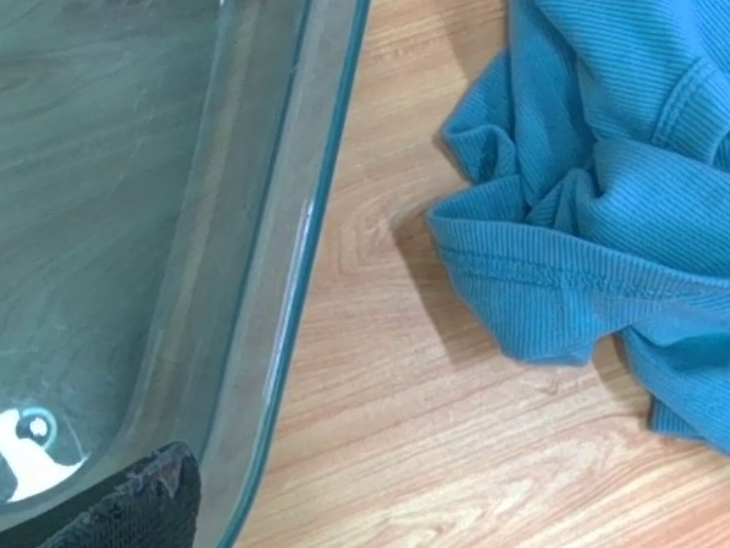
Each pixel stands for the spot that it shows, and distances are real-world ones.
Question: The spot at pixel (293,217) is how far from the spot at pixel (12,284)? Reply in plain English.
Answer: Straight-line distance, the spot at pixel (12,284) to the spot at pixel (293,217): 109 mm.

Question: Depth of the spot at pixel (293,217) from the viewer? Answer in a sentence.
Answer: The scene depth at the spot at pixel (293,217) is 221 mm.

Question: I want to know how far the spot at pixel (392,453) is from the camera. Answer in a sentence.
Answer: From the lens, the spot at pixel (392,453) is about 299 mm away.

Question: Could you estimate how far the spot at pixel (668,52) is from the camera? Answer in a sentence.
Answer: The range from the camera to the spot at pixel (668,52) is 257 mm.

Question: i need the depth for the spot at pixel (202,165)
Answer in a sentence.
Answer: In camera coordinates, the spot at pixel (202,165) has a depth of 298 mm.

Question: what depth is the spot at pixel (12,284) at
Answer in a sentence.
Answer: The scene depth at the spot at pixel (12,284) is 285 mm.

